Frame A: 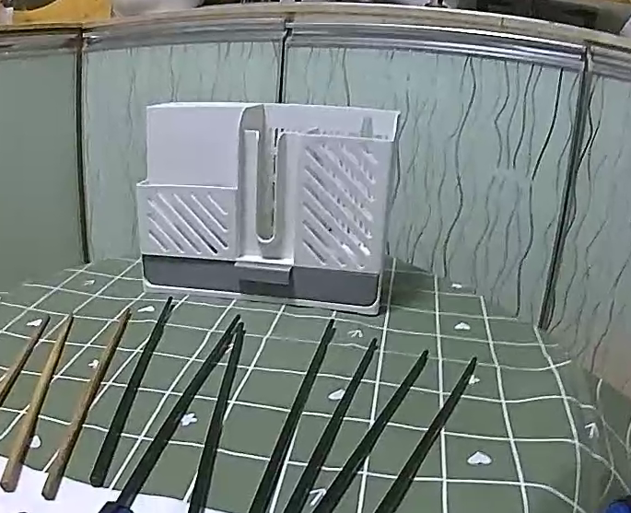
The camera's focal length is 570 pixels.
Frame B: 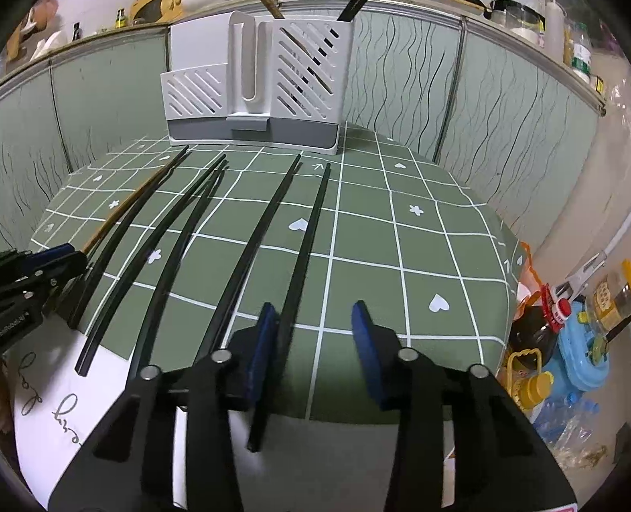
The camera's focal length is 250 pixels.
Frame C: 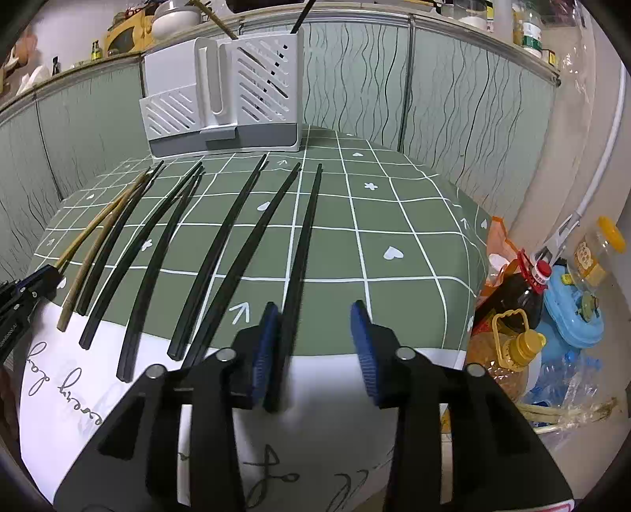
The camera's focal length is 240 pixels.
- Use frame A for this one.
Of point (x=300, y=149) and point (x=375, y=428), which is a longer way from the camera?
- Point (x=300, y=149)
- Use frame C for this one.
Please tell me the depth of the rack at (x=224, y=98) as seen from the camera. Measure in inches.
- 10.1 inches
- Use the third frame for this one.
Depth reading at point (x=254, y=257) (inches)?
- 6.3 inches
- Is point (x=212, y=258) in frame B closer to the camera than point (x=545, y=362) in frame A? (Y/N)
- Y
